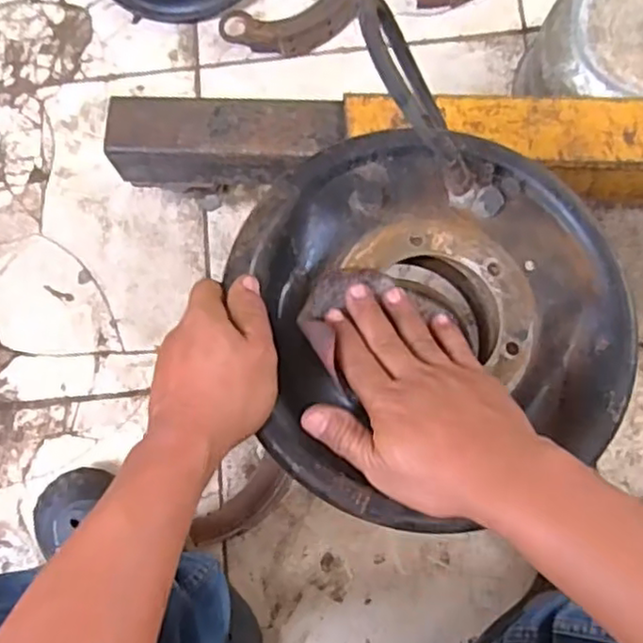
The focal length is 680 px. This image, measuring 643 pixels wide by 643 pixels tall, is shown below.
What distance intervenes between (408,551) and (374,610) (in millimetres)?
70

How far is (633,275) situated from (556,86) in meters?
0.222

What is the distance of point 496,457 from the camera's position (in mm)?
333

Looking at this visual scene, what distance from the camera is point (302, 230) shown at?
1.536 feet

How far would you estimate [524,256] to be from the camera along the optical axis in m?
0.473

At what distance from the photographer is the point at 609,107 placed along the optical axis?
2.071ft

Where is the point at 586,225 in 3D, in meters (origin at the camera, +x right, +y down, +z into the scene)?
(0.183, -0.065, 0.470)

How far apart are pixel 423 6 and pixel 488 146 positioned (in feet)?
1.487

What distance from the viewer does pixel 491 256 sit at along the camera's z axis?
1.527ft

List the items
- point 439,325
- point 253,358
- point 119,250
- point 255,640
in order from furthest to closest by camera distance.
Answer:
point 119,250, point 255,640, point 439,325, point 253,358

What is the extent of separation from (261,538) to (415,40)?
619 millimetres

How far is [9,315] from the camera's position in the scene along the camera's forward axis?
2.623ft

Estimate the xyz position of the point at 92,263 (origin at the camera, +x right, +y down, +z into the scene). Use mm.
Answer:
(-266, -65, 809)

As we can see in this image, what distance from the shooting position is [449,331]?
0.433 meters

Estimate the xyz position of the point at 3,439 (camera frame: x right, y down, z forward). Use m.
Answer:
(-0.357, 0.135, 0.764)

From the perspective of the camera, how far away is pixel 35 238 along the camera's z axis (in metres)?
0.828

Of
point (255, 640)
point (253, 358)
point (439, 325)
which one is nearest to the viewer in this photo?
point (253, 358)

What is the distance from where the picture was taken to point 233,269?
1.467 feet

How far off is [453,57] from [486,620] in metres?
0.652

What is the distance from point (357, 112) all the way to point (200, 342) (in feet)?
1.143

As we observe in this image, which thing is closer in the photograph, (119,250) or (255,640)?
(255,640)

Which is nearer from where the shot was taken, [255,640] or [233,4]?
[255,640]
